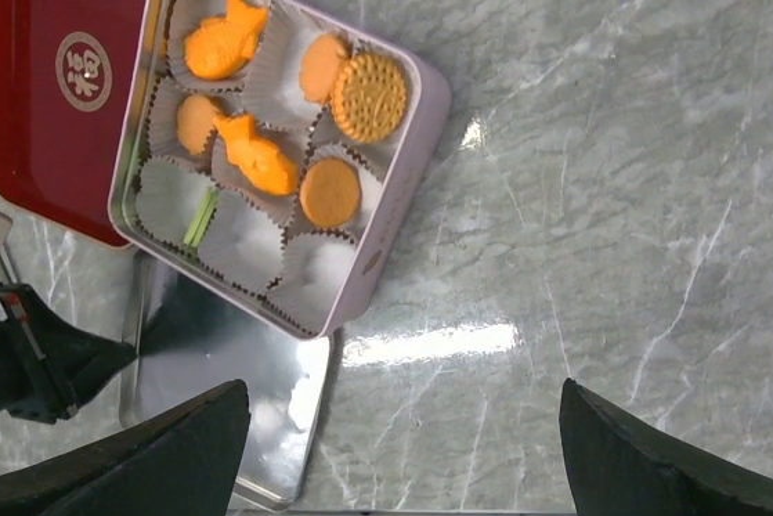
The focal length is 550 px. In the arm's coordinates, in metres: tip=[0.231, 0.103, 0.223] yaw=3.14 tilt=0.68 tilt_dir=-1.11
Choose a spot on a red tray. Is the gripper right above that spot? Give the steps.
Red tray: pixel (60, 56)
Spot straight below the gripper: (531, 271)
Offset right in the picture ≈ -0.368 m
Offset up in the picture ≈ 0.150 m
Picture right, in the arm's axes = (cos(yaw), sin(yaw)) = (cos(3.14), sin(3.14)) = (-1.000, 0.002)
Picture up, in the arm's axes = (-sin(yaw), cos(yaw)) = (-0.002, -1.000)
Move = offset right · picture right + offset up · picture up = -0.368 · (-1.000, 0.002) + 0.150 · (-0.002, -1.000) = (0.368, -0.151) m
Target = tip + move = (0.231, 0.103) + (0.368, -0.151) = (0.599, -0.048) m
Length of the move = √(0.368² + (-0.151)²) = 0.398 m
Lined up (within 0.02 m)? 0.398 ≥ 0.02, so no
